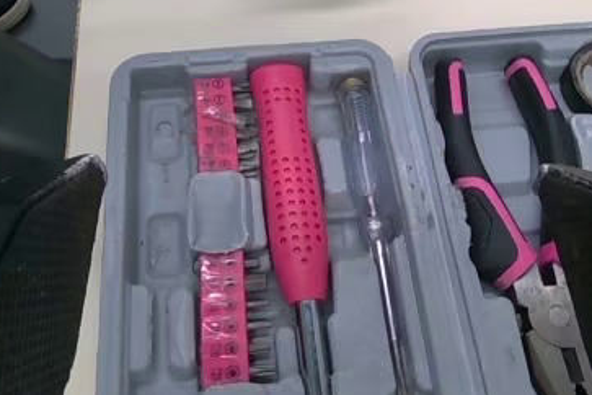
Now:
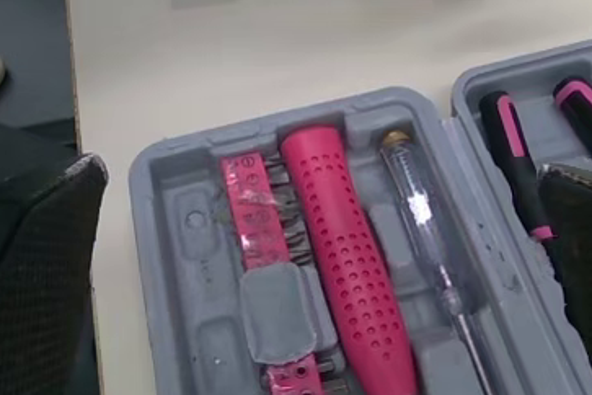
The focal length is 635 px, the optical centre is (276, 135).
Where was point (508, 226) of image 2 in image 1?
[434, 171]
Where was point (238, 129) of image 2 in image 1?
[214, 55]
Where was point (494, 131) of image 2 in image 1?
[441, 90]
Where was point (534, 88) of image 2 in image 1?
[488, 62]
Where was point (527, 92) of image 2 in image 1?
[482, 64]
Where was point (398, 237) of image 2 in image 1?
[338, 169]
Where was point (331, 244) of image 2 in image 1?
[277, 162]
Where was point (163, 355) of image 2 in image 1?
[114, 232]
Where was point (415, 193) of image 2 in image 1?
[360, 133]
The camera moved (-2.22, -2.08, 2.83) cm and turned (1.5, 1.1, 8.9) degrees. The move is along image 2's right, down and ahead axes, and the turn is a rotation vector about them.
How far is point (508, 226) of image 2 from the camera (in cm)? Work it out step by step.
Same point in image 1: (434, 171)
Lens distortion: small
With the camera's turn undone = (434, 171) rotated by (-1.5, -1.1, -8.9) degrees = (426, 164)
Parallax in x = 426 − 508 = -82 px
Pixels from centre = 426 − 276 = 150 px
Depth = (focal length × move right − pixels from centre × move ahead) / parallax = (635 × (-2.22) − 150 × 2.83) / (-82) = (-1409.7 − 424.5) / (-82) = -1834.2 / (-82) = 22.4 cm
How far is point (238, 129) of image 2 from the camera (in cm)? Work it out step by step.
Same point in image 1: (214, 55)
Lens distortion: small
With the camera's turn undone = (214, 55) rotated by (-1.5, -1.1, -8.9) degrees = (192, 83)
Parallax in x = 192 − 238 = -46 px
Pixels from centre = 192 − 276 = -84 px
Depth = (focal length × move right − pixels from centre × move ahead) / parallax = (635 × (-2.22) − (-84) × 2.83) / (-46) = (-1409.7 − (-237.72)) / (-46) = -1171.98 / (-46) = 25.5 cm
